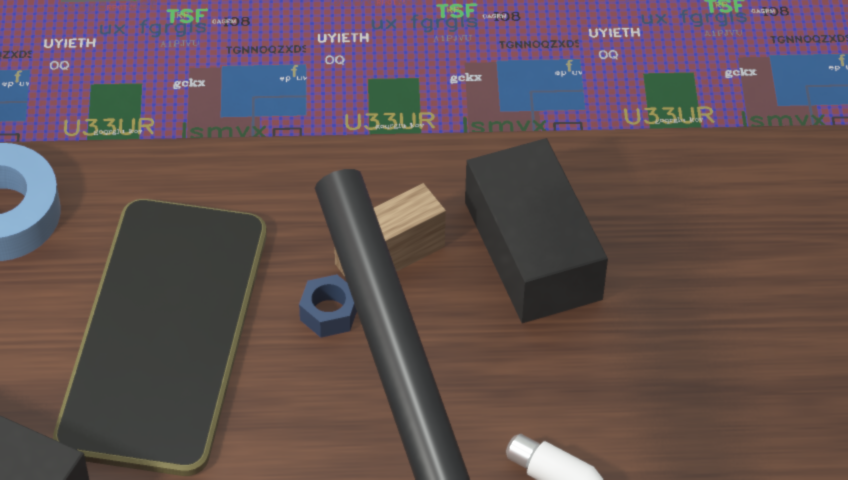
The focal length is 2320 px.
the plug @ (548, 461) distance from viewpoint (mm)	1071
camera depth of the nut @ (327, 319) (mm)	1122
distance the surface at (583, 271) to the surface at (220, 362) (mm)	180
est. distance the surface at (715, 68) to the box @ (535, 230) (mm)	1285
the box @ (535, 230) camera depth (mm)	1128
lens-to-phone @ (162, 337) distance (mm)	1121
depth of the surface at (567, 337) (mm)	1133
